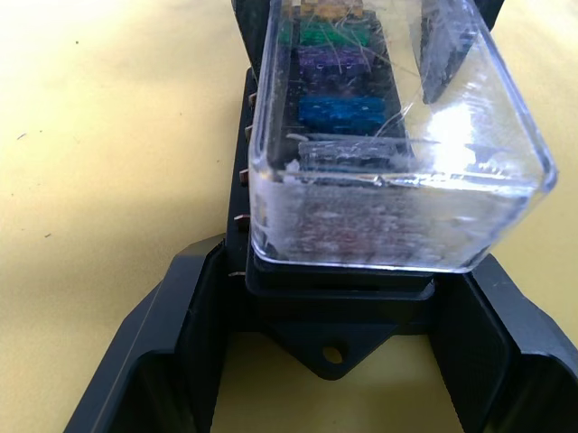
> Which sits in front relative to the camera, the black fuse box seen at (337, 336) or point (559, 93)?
The black fuse box seen at (337, 336)
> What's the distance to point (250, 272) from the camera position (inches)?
Approx. 2.8 in
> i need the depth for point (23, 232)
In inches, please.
Approx. 4.0 in
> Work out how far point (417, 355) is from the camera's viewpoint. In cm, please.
Approx. 8.5 cm
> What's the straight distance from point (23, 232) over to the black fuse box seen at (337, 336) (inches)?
Approx. 3.7 in
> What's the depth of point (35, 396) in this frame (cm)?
Approx. 7.6 cm
